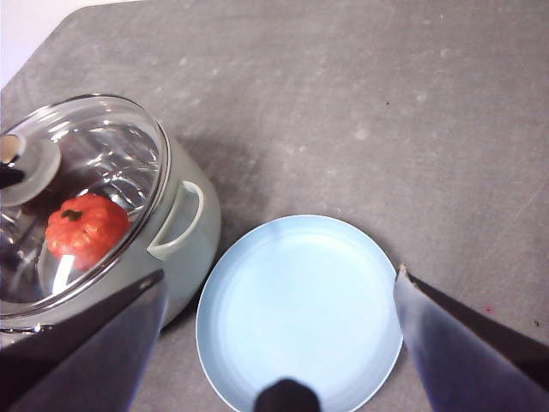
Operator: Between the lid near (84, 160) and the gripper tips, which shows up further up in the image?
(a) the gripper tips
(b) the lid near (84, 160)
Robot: b
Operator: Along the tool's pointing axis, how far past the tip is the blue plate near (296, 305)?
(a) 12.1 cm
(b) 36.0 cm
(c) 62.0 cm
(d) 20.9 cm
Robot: d
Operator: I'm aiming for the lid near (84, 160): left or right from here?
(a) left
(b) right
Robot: a
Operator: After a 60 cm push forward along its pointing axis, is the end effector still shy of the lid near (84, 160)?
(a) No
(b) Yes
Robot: a
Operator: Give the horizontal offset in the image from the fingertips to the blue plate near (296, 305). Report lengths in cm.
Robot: right by 1.6 cm
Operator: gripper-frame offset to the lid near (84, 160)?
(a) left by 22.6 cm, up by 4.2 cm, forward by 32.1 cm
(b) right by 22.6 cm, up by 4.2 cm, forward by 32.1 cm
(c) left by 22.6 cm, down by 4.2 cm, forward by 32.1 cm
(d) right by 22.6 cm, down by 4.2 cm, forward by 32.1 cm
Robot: c
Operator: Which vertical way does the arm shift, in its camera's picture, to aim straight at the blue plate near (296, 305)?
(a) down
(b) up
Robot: a
